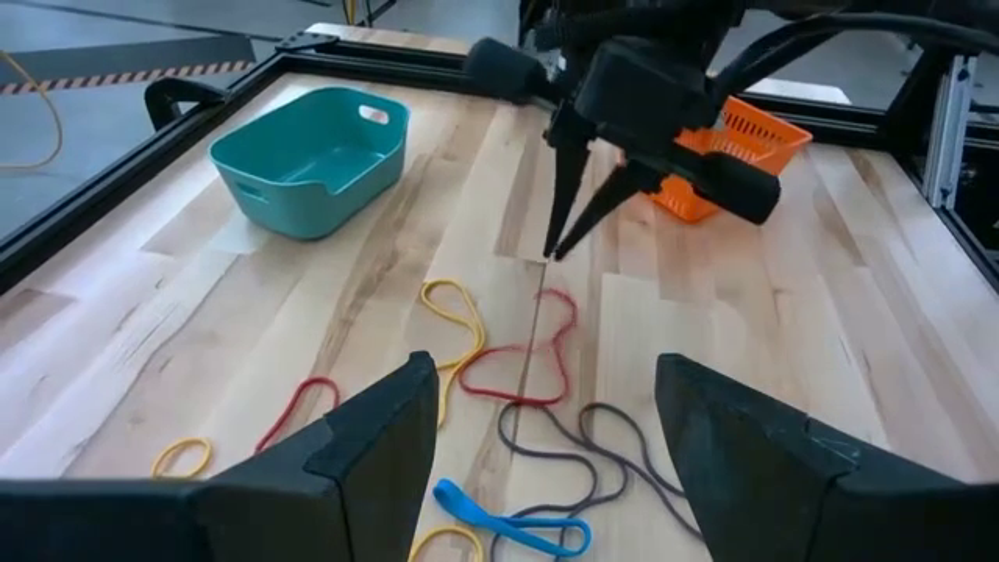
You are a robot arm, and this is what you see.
> In photo terms, if a rope tied to the orange basket at (x=760, y=139) is pulled leftwards, does the orange basket at (x=760, y=139) move toward the centre or away from the centre?
Toward the centre.
> Suppose someone pokes the orange basket at (x=760, y=139) so it slides right in the picture; does it go away from the centre or toward the centre of the frame?
Away from the centre.
